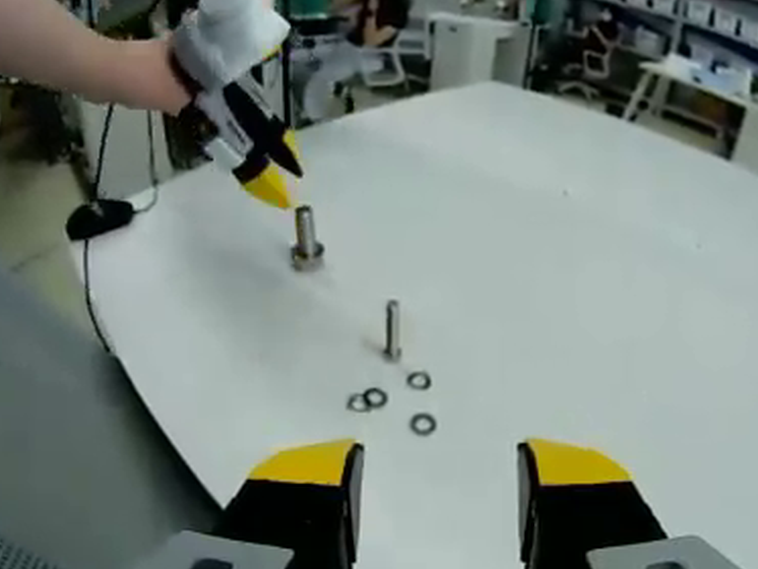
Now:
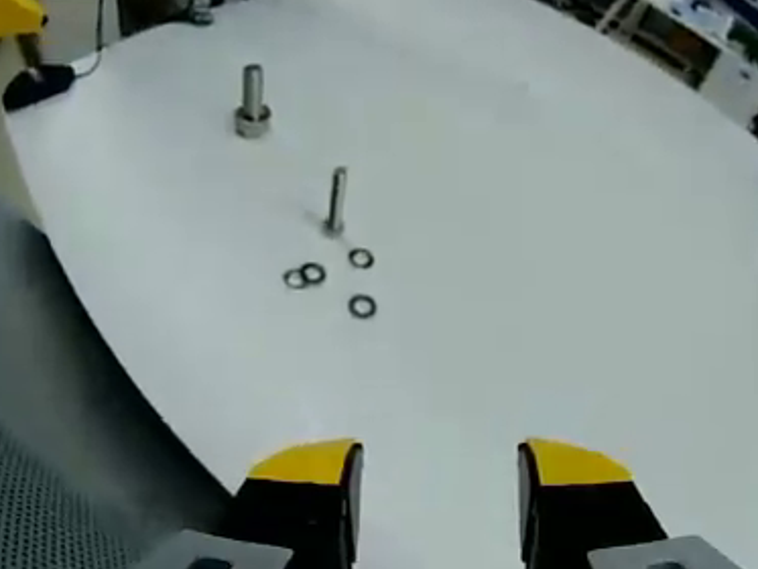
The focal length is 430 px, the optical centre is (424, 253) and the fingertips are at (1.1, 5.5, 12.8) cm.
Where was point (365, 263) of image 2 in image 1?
[424, 384]
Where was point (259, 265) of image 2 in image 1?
[323, 392]
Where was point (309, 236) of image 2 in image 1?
[369, 363]
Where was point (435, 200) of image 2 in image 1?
[485, 318]
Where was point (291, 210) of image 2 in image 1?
[349, 340]
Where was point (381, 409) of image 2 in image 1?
[444, 519]
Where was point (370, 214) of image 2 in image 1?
[427, 339]
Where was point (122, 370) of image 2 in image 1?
[191, 474]
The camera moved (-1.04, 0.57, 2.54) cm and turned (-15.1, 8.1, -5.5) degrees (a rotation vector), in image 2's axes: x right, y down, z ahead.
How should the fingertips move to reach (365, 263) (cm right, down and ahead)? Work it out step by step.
Same point in image 1: (424, 384)
Lens distortion: small
Without the rotation = (424, 384) rotated by (15.1, -8.1, 5.5) degrees = (357, 264)
Parallax in x = 357 − 365 = -8 px, too small to triangulate
Estimated depth ≈ 31.4 cm
Right of the camera = (x − centre x) × depth ÷ focal length = (365 − 424) × 31.4 ÷ 430 = -4.3 cm
Down from the camera = (y − centre y) × depth ÷ focal length = (263 − 253) × 31.4 ÷ 430 = 0.7 cm
Offset = (right, down, depth) − fingertips = (-4.3, 0.7, 31.4) − (1.1, 5.5, 12.8) = (-5.4, -4.8, 18.6) cm
Between the fingers? no
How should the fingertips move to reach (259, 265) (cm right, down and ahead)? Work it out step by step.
Same point in image 1: (323, 392)
Lens distortion: small
Without the rotation = (323, 392) rotated by (15.1, -8.1, 5.5) degrees = (255, 265)
Parallax in x = 255 − 259 = -4 px, too small to triangulate
Estimated depth ≈ 29.1 cm
Right of the camera ≈ -11.8 cm
Down from the camera ≈ 0.8 cm
Offset = (right, down, depth) − fingertips = (-11.8, 0.8, 29.1) − (1.1, 5.5, 12.8) = (-12.9, -4.7, 16.3) cm
Between the fingers? no
